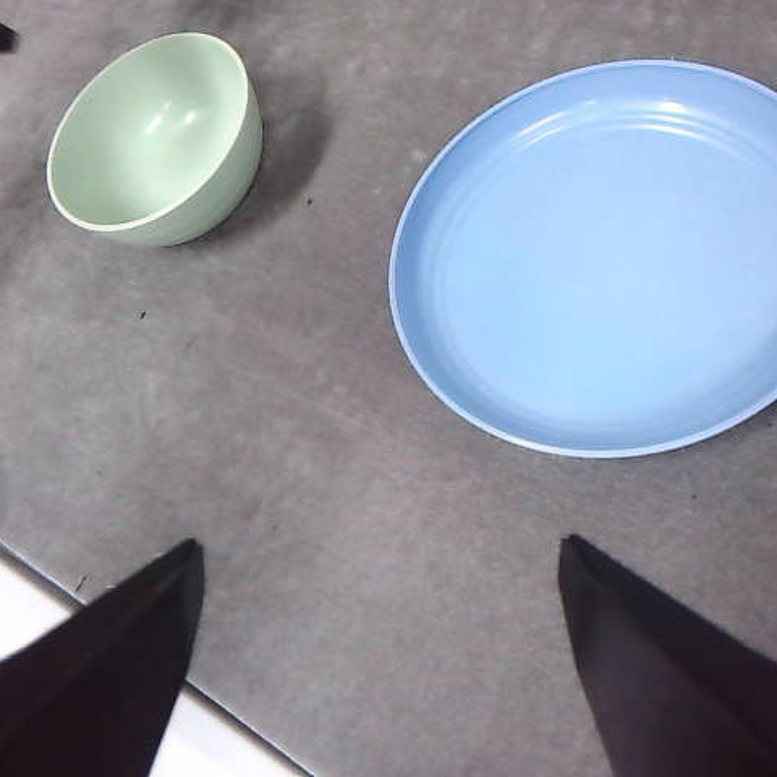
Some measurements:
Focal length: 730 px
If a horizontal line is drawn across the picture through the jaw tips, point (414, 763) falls below it.
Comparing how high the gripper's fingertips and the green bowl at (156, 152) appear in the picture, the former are lower.
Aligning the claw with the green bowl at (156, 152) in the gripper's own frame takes 14.8 cm left and 4.1 cm up.
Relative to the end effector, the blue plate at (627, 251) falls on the right.
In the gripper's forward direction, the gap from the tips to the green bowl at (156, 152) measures 40.7 cm.
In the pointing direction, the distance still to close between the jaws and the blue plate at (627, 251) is 24.1 cm.
